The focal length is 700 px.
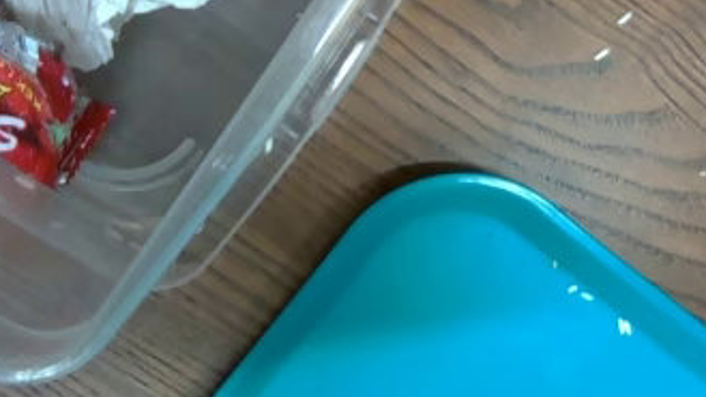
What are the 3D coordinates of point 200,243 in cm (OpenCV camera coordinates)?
(-5.1, 1.6, 24.6)

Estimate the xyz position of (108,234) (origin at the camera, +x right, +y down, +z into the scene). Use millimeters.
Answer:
(-79, 12, 244)

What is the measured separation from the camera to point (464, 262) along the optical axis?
246 mm

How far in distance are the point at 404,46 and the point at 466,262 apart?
0.257 feet

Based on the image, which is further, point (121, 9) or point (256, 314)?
point (256, 314)

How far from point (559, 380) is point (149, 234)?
0.15m

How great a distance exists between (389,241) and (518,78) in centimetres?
7.3

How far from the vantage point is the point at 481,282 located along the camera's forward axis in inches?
9.73

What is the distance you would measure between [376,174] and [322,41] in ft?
0.36

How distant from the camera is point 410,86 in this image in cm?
24.1

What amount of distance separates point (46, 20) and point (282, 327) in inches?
4.62

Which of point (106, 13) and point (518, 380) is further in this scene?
point (518, 380)

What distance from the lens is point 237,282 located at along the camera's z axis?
25.0cm

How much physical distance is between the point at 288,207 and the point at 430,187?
49 mm

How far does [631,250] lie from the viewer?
248 mm

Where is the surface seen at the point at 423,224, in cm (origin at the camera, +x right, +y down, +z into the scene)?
(2.5, 0.9, 24.4)

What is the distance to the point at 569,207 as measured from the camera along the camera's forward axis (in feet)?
0.81

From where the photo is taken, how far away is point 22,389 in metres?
0.26

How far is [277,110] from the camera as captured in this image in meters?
0.14

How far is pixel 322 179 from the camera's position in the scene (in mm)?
245

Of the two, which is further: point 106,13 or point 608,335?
point 608,335
